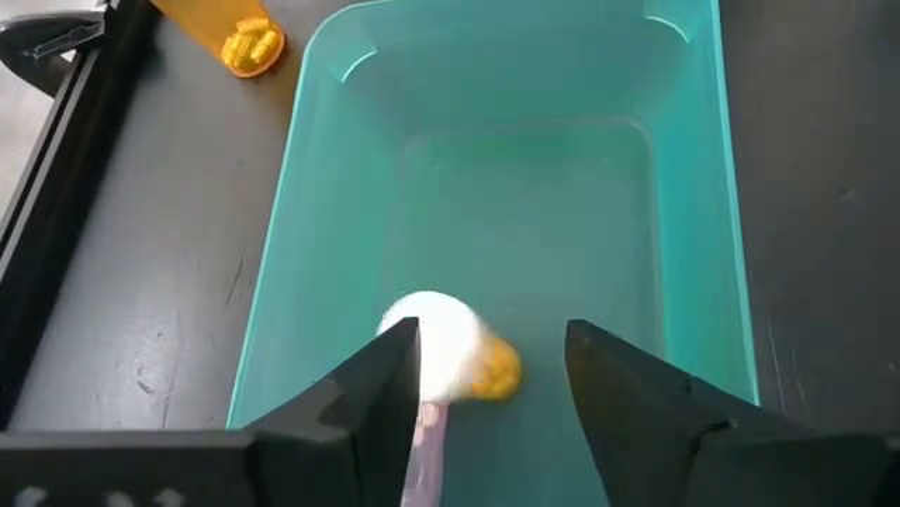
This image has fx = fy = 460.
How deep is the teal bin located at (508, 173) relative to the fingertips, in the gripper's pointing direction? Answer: around 92 millimetres
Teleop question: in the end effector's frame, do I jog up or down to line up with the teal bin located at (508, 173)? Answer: up
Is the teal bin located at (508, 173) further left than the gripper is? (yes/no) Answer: no
